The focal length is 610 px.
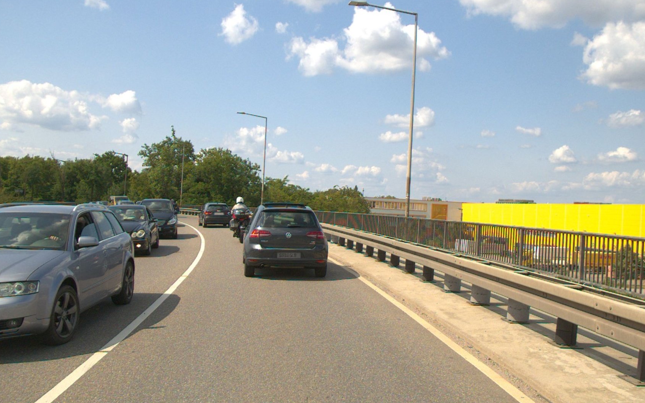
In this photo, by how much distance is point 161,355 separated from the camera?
20.5 ft

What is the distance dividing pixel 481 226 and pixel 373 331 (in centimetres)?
947

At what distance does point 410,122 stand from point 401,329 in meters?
16.5

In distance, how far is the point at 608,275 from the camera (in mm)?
10585

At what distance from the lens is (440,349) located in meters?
6.69

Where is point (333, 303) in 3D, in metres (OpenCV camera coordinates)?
(0.18, 1.51, 9.59)

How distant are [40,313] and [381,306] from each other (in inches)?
199

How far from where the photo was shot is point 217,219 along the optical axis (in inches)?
1380

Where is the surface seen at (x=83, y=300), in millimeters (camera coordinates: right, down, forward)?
(-2700, 1064, 6886)

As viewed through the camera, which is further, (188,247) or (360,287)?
(188,247)

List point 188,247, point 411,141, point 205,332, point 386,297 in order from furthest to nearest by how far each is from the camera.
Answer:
point 411,141 → point 188,247 → point 386,297 → point 205,332

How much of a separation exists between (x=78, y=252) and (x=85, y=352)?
1304mm

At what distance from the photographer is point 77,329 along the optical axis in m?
6.65

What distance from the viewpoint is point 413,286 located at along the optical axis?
438 inches

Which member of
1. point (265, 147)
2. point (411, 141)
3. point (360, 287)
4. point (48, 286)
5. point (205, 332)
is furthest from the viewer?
point (265, 147)

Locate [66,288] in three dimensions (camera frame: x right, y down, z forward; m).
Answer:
(-2.72, 0.88, 6.47)

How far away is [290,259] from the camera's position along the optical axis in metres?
11.7

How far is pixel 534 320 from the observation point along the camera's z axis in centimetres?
789

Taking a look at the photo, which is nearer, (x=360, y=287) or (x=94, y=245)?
(x=94, y=245)

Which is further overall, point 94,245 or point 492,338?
point 94,245

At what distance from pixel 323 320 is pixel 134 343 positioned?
2.57m

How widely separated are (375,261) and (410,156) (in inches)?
350

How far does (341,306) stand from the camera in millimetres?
9352
